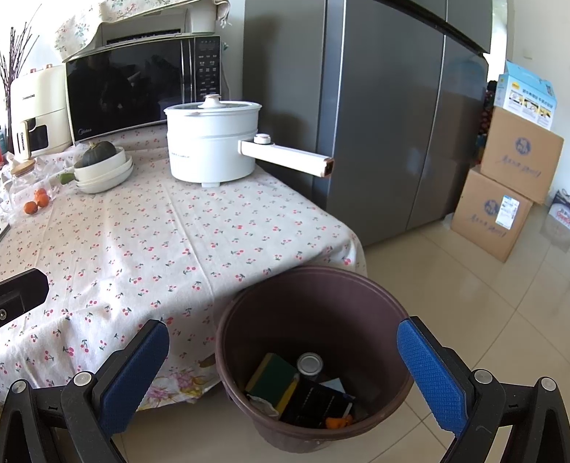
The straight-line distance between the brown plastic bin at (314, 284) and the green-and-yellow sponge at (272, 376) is 18.7 cm.
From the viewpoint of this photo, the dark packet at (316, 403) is 37.6 cm away.
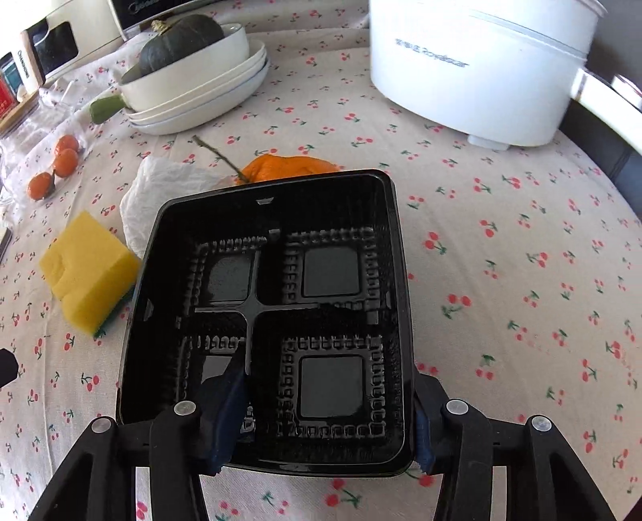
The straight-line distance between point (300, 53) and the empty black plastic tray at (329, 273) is 36.8 cm.
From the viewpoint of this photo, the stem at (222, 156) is 21.5 cm away.
